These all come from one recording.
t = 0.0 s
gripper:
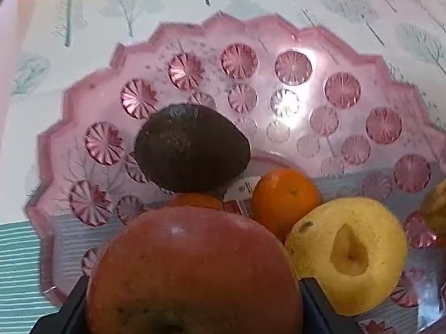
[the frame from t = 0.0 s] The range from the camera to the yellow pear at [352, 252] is 6 in.
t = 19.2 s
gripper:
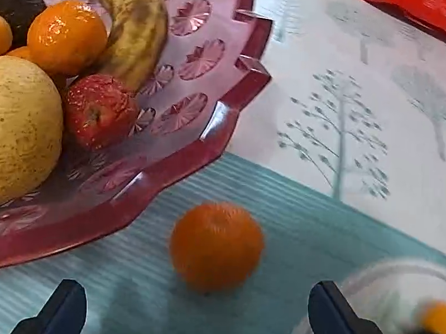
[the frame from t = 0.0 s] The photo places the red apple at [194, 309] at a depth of 3 in.
